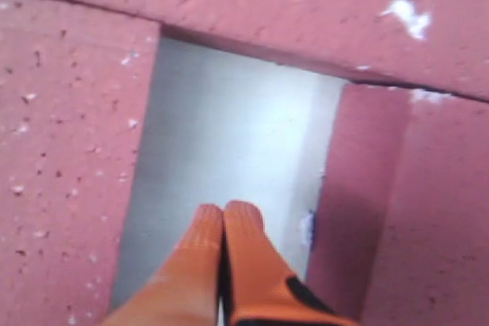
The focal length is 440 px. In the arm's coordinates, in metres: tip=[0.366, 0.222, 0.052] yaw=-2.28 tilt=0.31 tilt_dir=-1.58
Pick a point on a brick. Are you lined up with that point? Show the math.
Brick: at (45, 78)
Where the gripper would land: (184, 170)
Error right in the image ~ -0.045 m
Error up in the image ~ 0.040 m
Image right, in the arm's axes = (cos(yaw), sin(yaw)) = (cos(-2.28), sin(-2.28)) = (-0.651, -0.759)
Image up, in the arm's axes = (-sin(yaw), cos(yaw)) = (0.759, -0.651)
Move = error right * image right + error up * image up = -0.045 * (-0.651, -0.759) + 0.040 * (0.759, -0.651) = (0.060, 0.008) m
New position = tip + move = (0.366, 0.222) + (0.060, 0.008) = (0.426, 0.230) m
Length of the move = sqrt(0.060**2 + 0.008**2) = 0.061 m
Lined up (within 0.02 m)? 0.061 >= 0.02, so no
